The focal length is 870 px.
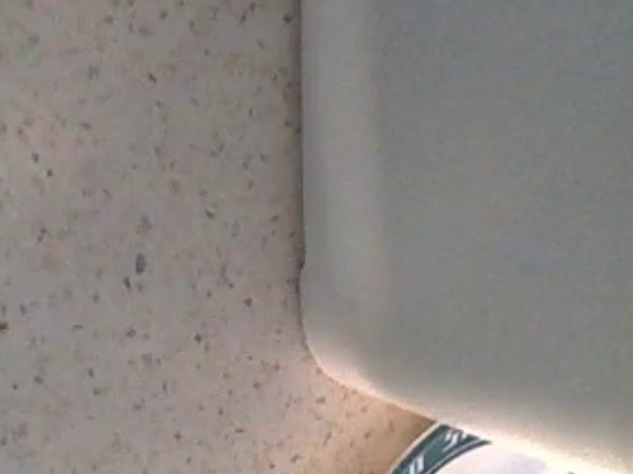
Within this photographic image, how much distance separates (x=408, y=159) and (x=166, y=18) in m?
0.08

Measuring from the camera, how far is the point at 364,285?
0.814 ft

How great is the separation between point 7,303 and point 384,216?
0.336ft

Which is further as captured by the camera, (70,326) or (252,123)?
(252,123)

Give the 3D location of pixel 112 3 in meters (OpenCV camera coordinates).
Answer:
(-0.056, -0.065, 0.246)

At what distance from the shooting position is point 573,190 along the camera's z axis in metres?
0.18

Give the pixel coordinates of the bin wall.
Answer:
(591,105)

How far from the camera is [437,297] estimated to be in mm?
220

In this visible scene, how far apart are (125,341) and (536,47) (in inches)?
5.50

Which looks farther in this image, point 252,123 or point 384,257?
point 252,123

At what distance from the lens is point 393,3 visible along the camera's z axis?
0.765ft

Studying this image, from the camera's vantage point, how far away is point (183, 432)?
0.858ft

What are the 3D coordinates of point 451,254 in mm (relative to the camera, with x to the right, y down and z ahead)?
(34, 4, 214)

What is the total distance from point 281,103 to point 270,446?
0.11 metres

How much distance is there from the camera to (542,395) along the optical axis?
19.2 cm

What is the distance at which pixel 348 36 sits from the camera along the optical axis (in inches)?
9.90

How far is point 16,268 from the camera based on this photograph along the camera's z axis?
23.3 centimetres

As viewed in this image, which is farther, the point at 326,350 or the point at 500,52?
the point at 326,350
